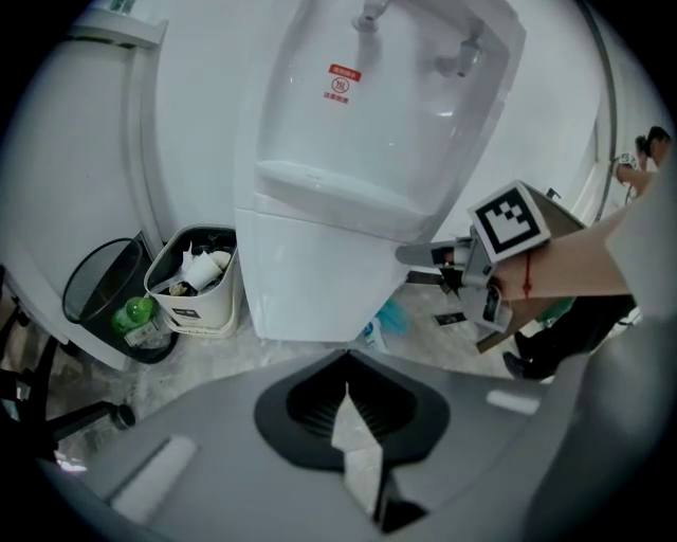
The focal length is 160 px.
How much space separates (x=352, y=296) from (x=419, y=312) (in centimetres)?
50.7

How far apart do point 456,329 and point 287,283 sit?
810 mm

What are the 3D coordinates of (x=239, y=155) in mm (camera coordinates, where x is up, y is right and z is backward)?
(118, -101, -125)

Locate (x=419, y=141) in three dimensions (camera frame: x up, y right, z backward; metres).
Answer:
(0.159, 0.098, -0.152)

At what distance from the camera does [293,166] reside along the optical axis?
15.5 centimetres

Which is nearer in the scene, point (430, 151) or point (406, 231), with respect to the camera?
point (430, 151)

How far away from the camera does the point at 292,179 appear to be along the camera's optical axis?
5.89 inches

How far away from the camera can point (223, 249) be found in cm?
41.0

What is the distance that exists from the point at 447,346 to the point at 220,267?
86.3cm

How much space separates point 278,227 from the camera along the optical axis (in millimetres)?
191

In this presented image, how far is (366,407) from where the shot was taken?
0.268 feet

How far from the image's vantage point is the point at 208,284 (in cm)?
30.2

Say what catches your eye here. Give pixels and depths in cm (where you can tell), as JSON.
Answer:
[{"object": "white bin", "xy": [196, 277], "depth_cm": 27.5}, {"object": "green bottle", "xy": [134, 315]}, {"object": "black mesh bin", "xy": [102, 295]}]

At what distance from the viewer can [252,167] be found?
0.136m

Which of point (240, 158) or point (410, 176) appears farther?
point (410, 176)

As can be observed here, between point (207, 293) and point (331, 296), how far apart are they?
0.234 metres

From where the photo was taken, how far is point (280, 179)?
0.147 metres
